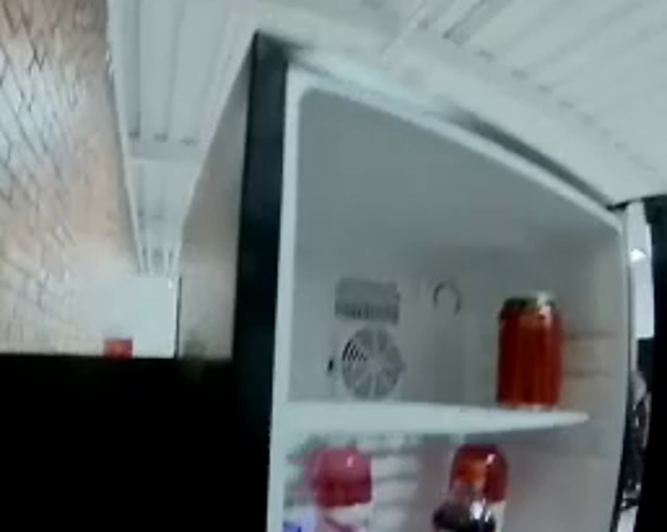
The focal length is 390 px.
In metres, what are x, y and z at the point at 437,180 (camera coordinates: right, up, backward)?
(0.084, 0.071, -0.334)

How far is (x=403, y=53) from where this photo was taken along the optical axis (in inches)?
78.90

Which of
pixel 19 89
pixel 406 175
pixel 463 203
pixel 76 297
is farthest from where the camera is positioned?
pixel 76 297

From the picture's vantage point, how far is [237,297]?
0.591ft

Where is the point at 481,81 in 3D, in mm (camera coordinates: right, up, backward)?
(789, 1009, -2142)

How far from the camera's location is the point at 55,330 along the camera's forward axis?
1.09 m

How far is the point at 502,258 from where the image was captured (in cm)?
49.3

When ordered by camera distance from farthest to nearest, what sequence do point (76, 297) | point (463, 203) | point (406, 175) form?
point (76, 297) > point (463, 203) > point (406, 175)

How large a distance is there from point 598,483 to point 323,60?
44.7 centimetres

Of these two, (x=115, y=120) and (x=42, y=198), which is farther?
(x=115, y=120)

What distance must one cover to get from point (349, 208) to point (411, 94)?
13.2 cm

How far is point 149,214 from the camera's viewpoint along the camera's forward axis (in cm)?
358.6

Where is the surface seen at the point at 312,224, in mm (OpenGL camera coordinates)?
(-20, 42, -404)

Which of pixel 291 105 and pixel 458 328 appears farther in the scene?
pixel 458 328

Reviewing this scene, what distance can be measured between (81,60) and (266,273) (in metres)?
1.40

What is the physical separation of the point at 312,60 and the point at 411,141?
0.09m

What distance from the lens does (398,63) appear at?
223.3cm

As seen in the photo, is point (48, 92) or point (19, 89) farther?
point (48, 92)

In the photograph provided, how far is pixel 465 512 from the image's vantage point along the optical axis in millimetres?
294

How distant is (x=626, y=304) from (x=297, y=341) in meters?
0.34

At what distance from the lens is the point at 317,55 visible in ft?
0.78

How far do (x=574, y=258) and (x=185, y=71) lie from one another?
241.0cm

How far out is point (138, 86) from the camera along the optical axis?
7.550 feet
